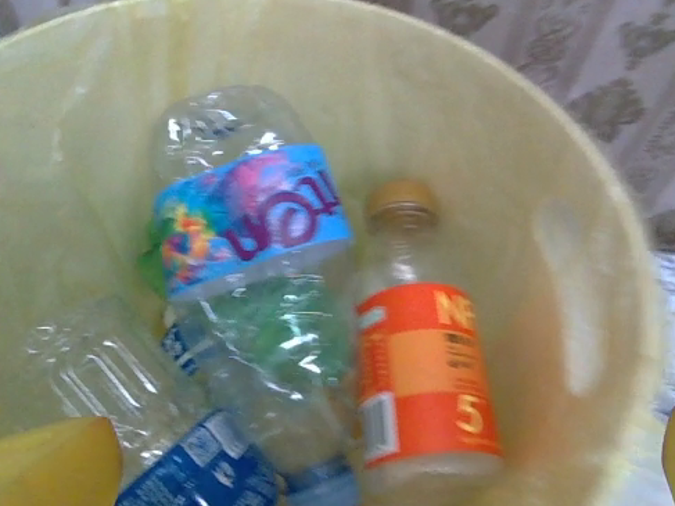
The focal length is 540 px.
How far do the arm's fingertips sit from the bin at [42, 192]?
around 225 millimetres

